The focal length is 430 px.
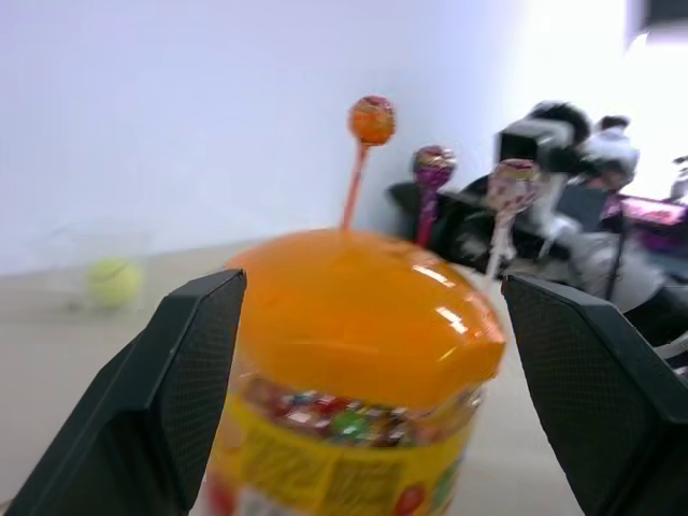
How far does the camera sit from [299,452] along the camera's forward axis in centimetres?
15.2

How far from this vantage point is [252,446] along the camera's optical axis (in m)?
0.16

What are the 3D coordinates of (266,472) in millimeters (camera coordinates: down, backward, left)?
(80, -159, 29)

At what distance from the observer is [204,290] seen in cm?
8.0

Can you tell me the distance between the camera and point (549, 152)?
0.989 feet

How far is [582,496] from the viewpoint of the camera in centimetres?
7.2

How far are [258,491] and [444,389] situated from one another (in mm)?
82

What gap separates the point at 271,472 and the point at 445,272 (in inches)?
4.23

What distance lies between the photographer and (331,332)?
144mm

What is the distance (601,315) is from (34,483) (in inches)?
3.42

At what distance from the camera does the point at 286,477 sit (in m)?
0.16

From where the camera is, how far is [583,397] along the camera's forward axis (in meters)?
0.07

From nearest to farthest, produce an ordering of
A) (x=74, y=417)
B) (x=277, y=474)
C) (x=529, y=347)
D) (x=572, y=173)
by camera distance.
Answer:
(x=74, y=417)
(x=529, y=347)
(x=277, y=474)
(x=572, y=173)

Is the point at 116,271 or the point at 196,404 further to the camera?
the point at 116,271

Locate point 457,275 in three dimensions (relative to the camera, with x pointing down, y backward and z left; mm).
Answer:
(7, -193, -51)

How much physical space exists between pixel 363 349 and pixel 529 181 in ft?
0.39

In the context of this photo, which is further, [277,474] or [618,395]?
[277,474]

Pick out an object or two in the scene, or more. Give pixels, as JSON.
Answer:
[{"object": "jar", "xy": [359, 324]}]
